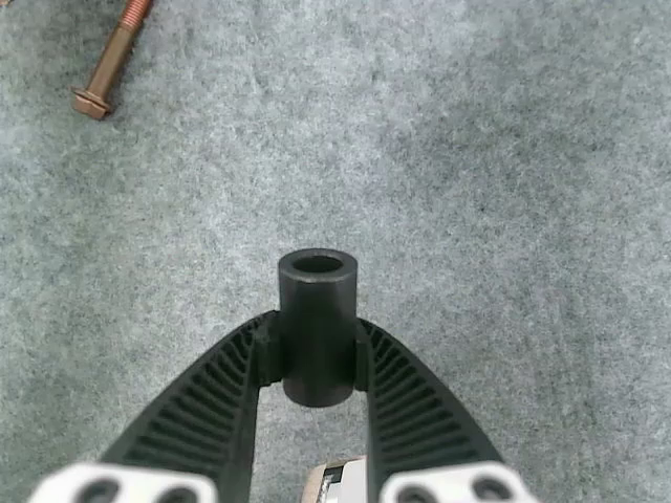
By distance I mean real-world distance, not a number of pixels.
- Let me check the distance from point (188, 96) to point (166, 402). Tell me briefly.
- That's roughly 0.186 metres.
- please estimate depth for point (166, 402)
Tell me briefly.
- 0.092 metres or so.
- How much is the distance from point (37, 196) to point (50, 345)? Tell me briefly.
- My estimate is 0.079 metres.
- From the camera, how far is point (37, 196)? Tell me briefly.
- It's 0.248 metres away.
